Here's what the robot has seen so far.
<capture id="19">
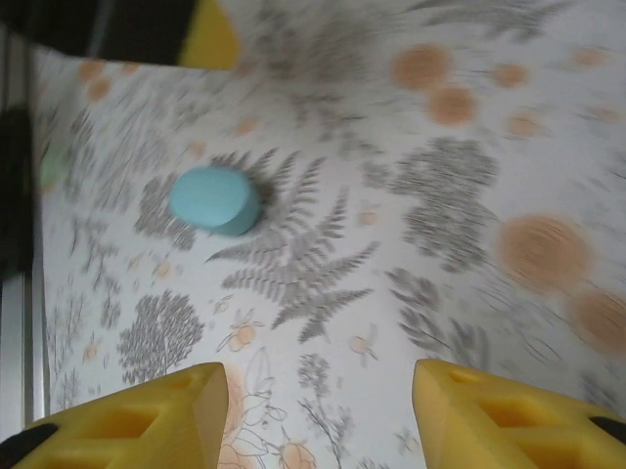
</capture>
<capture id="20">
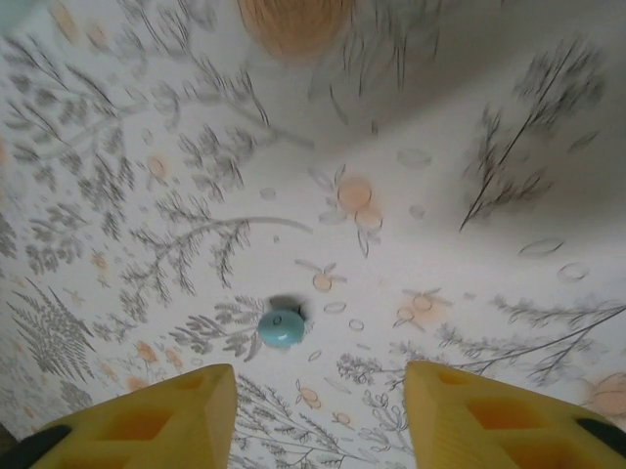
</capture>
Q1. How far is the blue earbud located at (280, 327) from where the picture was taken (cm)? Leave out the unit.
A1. 16.1

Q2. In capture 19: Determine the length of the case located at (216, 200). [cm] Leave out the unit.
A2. 6.1

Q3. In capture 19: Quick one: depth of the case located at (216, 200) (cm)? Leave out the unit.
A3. 23.7

